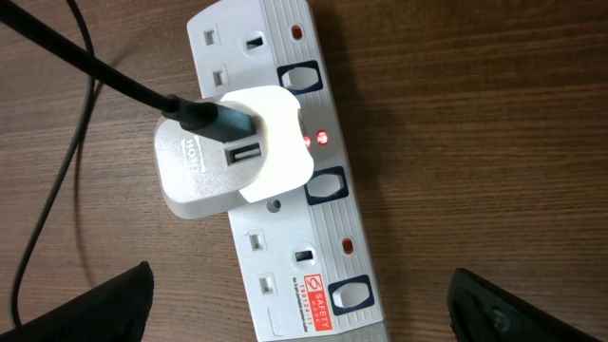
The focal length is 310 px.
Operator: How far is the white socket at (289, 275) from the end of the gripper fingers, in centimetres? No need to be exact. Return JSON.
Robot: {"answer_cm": 6}
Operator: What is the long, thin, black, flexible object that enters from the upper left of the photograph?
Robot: A black cable
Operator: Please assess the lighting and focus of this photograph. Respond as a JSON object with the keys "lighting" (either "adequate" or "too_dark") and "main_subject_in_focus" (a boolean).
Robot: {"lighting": "adequate", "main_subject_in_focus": true}
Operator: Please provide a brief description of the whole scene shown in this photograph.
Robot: A white power strip with several outlets and switches lies on a brown wood-grain surface. A white charger with a dark cable attached is plugged into one of its outlets. Dark gripper fingers are visible at the lower left and lower right edges.
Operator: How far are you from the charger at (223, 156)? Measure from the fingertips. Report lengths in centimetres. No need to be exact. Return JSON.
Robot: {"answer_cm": 6}
